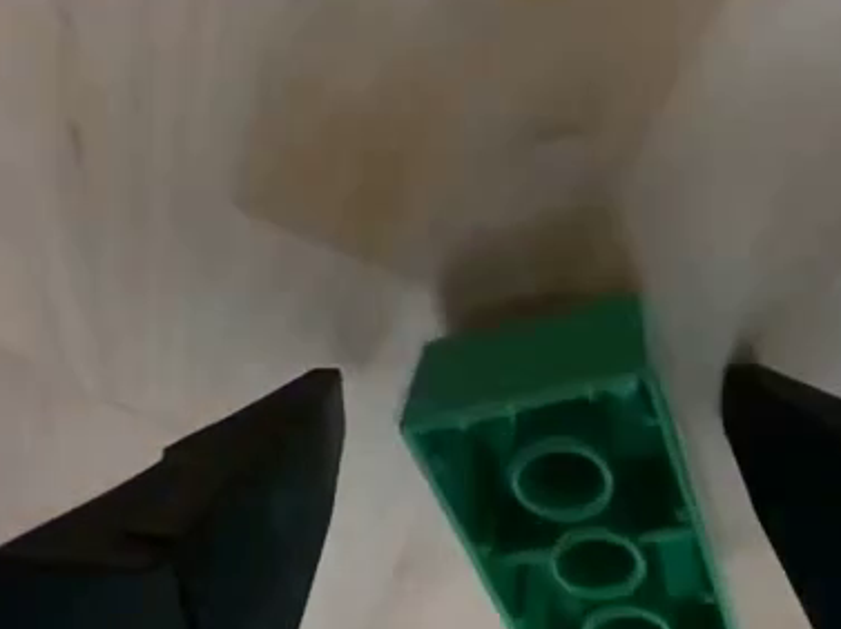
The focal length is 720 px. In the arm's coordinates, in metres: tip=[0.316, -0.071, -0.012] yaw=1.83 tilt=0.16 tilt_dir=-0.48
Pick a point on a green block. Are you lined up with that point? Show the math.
Green block: at (576, 489)
Going straight down, the gripper lands at: (535, 392)
Error right in the image: about 0.005 m
Error up in the image: about 0.001 m
Image right, in the arm's axes = (cos(yaw), sin(yaw)) = (cos(1.83), sin(1.83)) = (-0.256, 0.967)
Image up, in the arm's axes = (-sin(yaw), cos(yaw)) = (-0.967, -0.256)
Move = error right * image right + error up * image up = 0.005 * (-0.256, 0.967) + 0.001 * (-0.967, -0.256) = (-0.002, 0.005) m
Target = tip + move = (0.316, -0.071) + (-0.002, 0.005) = (0.314, -0.066) m
Length of the move = sqrt((-0.002)^2 + 0.005^2) = 0.005 m
Lined up (within 0.02 m)? 0.005 < 0.02, so yes
